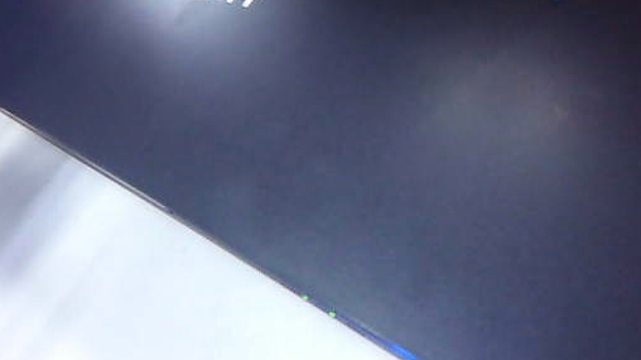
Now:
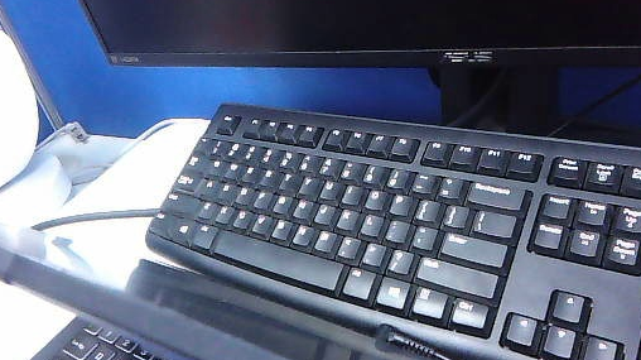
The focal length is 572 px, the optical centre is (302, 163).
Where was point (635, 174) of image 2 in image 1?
out of view
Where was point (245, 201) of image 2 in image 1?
out of view
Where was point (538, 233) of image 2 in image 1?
out of view
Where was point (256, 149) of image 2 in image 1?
out of view
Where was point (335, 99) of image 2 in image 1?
out of view
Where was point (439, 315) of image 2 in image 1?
out of view
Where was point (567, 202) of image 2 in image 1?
out of view
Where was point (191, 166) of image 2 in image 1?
out of view
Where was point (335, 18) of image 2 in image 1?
out of view
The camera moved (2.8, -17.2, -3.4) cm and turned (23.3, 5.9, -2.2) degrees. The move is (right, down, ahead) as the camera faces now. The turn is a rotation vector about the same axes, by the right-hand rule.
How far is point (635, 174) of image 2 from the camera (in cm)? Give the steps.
In image 1: out of view, so can't triangulate
Depth by eye ≈ 32.6 cm
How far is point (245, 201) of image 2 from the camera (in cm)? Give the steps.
In image 1: out of view, so can't triangulate
Depth by eye ≈ 44.2 cm
